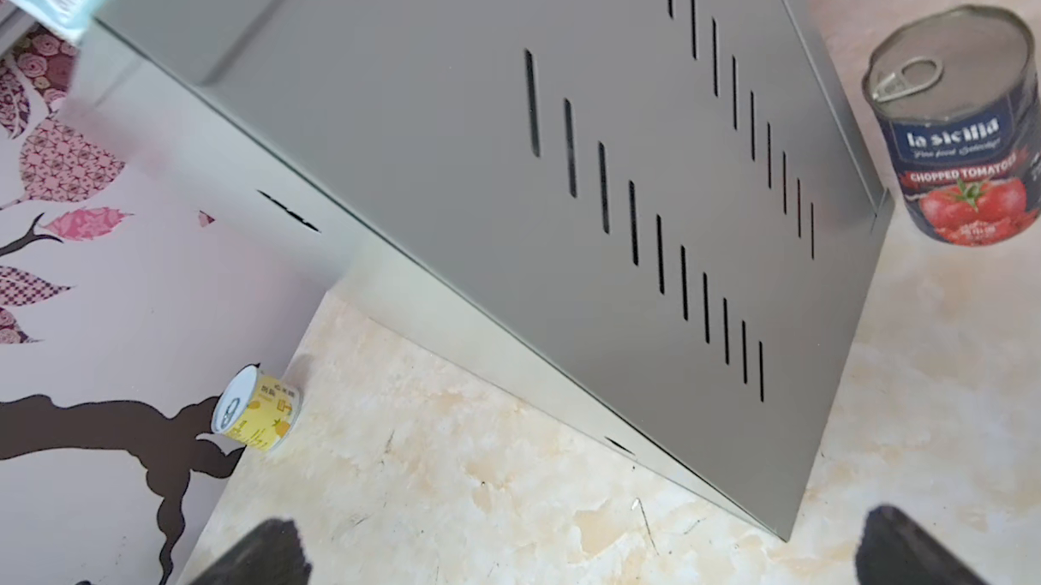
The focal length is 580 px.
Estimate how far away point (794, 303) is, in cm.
29.6
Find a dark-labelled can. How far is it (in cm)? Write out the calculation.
Position in the image: (953, 94)
Opposite edges: (932, 15), (1006, 238)
Size in pixels = √((1006 - 932)² + (238 - 15)²) = 235 px
Physical size ≈ 12.3 cm
Distance from the camera = focal length · physical size / size in pixels = 580 · 12.3 / 235 = 30.4 cm
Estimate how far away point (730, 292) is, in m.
0.26
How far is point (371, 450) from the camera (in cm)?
56.4
